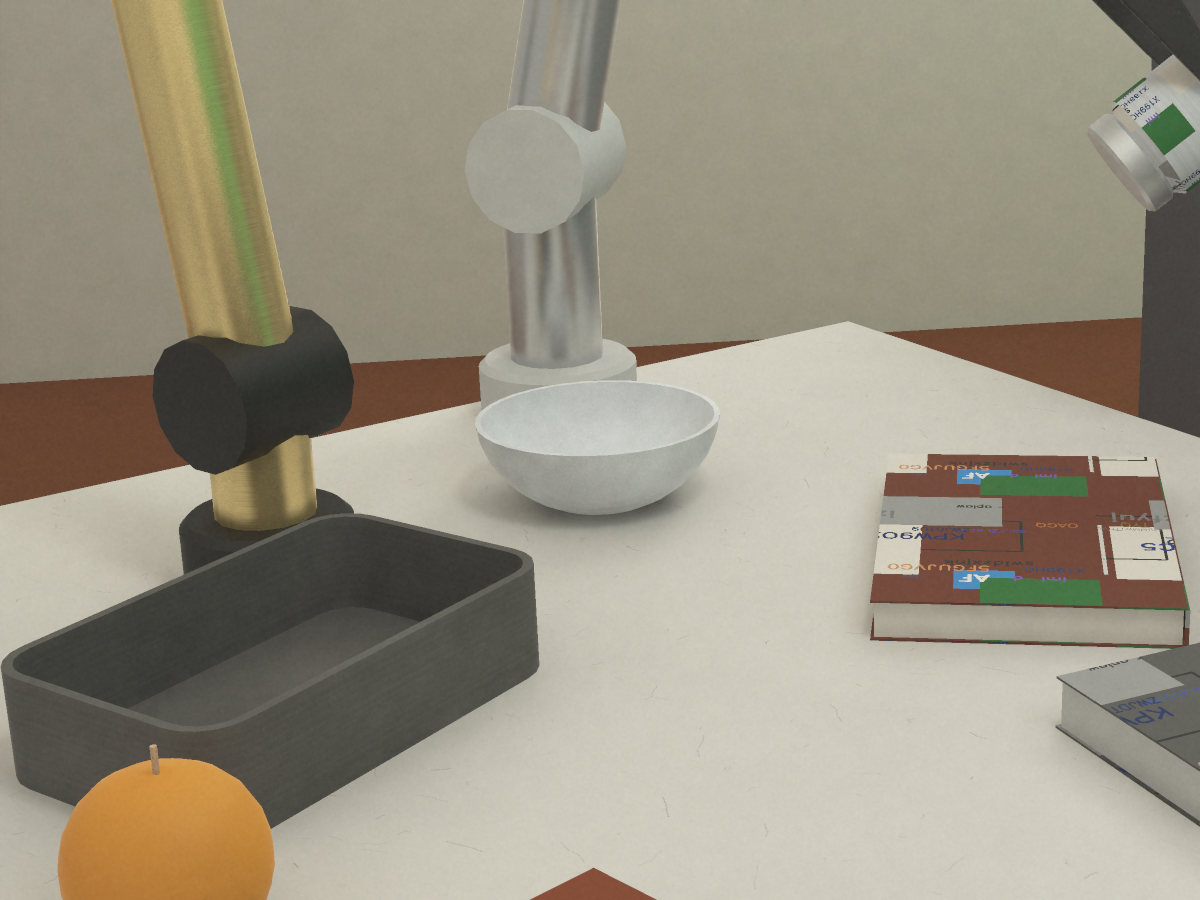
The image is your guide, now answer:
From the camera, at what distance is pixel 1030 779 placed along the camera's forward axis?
33.20 inches

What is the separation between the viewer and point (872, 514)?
112.6 centimetres

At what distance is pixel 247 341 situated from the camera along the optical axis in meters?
1.017

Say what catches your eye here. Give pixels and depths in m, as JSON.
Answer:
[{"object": "tray", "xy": [272, 646], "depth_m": 0.990}, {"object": "book", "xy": [1027, 553], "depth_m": 1.014}]

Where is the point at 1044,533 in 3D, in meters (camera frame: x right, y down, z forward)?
(0.212, 0.040, 1.037)

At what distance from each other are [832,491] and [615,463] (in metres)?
0.134

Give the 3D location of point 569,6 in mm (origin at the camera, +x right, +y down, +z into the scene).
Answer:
(-17, -246, 1206)

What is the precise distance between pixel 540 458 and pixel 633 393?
12.5cm

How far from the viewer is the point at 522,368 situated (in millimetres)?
1283

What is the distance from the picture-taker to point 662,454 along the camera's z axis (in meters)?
1.104

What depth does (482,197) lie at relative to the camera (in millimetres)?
1246

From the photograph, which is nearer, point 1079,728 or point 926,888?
point 926,888

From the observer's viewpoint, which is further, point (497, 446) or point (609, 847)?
point (497, 446)

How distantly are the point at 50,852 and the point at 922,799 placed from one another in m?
0.332

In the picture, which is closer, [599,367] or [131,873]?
[131,873]

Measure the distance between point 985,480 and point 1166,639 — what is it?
0.179 meters

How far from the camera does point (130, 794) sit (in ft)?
2.369

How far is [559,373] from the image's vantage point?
4.168 feet
